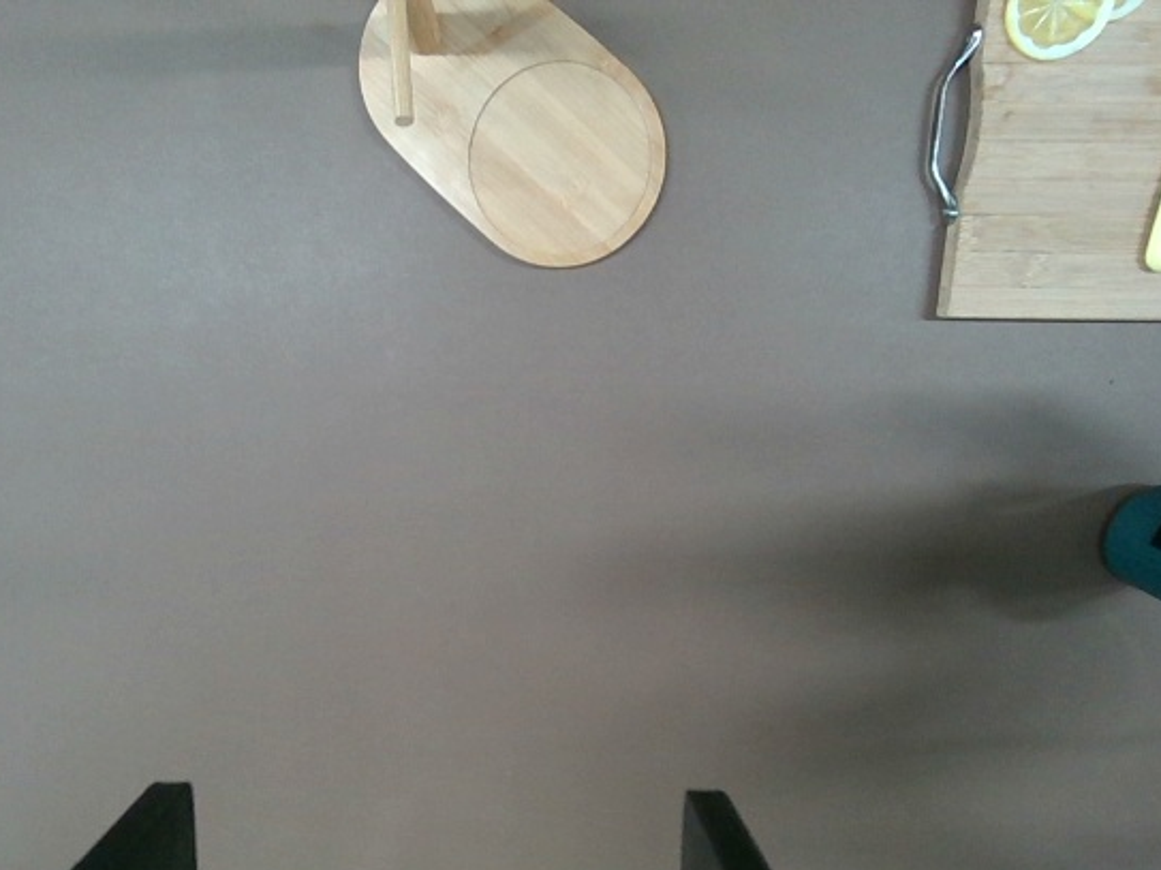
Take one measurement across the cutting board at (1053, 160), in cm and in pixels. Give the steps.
Real size ≈ 15.7 cm
Edge pixels: (1053, 63), (1053, 319)
Size in the image = 319 − 63 = 256 px
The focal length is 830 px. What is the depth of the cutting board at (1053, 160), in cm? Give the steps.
Distance = focal length × real size / size in the image = 830 × 15.7 / 256 = 50.9 cm
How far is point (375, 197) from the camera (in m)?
0.553
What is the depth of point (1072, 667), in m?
0.615
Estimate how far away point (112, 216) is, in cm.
56.0
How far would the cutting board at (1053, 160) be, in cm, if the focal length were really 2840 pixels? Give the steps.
Distance = focal length × real size / size in the image = 2840 × 15.7 / 256 = 174.2 cm
